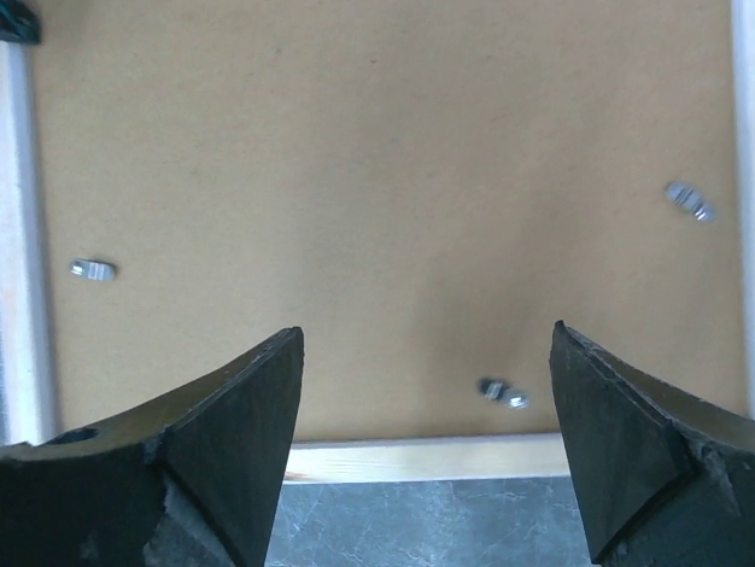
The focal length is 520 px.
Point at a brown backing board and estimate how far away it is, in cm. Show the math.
Pixel: (368, 165)
Edge pixels: (45, 214), (736, 214)
Size in pixels = 736 − 45 = 691 px
Physical size ≈ 31.5 cm
Depth = focal length × physical size / size in pixels = 520 × 31.5 / 691 = 23.7 cm
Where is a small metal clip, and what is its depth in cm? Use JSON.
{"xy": [94, 270], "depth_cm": 24.3}
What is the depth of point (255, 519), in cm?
10.7
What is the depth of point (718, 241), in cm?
22.5
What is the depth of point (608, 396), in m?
0.099
